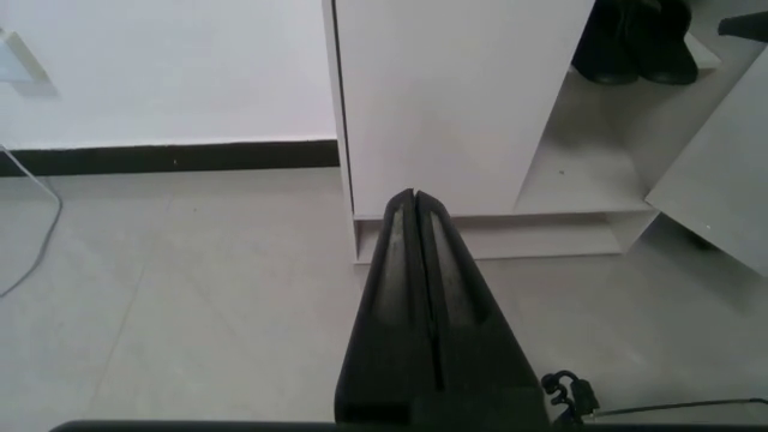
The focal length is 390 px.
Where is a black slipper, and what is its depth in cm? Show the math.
Pixel: (652, 29)
Endpoints: (624, 42), (683, 42)
Span in the image = 683 − 624 = 59 px
Actual span ≈ 6.1 cm
Depth = focal length × actual span / span in the image = 390 × 6.1 / 59 = 40.3 cm
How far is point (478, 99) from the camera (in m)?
0.388
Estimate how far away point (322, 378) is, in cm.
51.5
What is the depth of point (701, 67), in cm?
41.7
